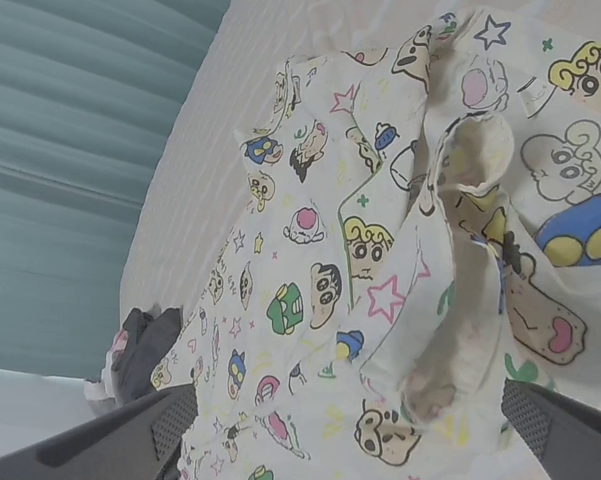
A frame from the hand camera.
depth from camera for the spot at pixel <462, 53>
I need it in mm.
Somewhere near 183 mm.
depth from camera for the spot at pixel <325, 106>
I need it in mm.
Somewhere near 251 mm.
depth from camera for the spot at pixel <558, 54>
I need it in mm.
Somewhere near 122 mm.
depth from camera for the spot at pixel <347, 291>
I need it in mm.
Somewhere near 227 mm.
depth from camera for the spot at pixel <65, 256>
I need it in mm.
Somewhere near 1692 mm.
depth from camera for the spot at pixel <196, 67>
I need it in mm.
Somewhere near 1413 mm.
